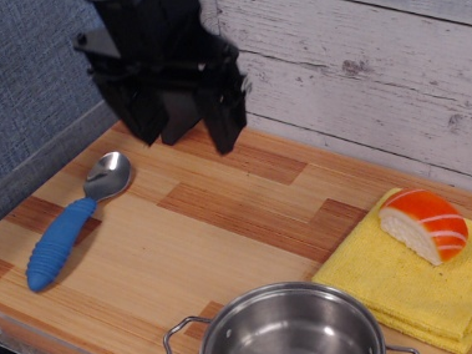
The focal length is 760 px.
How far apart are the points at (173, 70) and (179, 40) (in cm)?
2.1
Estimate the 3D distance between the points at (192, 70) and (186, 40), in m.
0.02
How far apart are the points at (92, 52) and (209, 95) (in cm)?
7.4
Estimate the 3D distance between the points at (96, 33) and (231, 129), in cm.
9.2
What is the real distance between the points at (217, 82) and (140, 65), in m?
0.04
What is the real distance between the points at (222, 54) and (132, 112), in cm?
8.2
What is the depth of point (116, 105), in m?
0.43
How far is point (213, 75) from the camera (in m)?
0.39
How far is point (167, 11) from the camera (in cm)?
38.4
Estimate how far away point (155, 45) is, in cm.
38.3
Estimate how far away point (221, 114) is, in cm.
40.3
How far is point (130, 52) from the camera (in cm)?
39.4
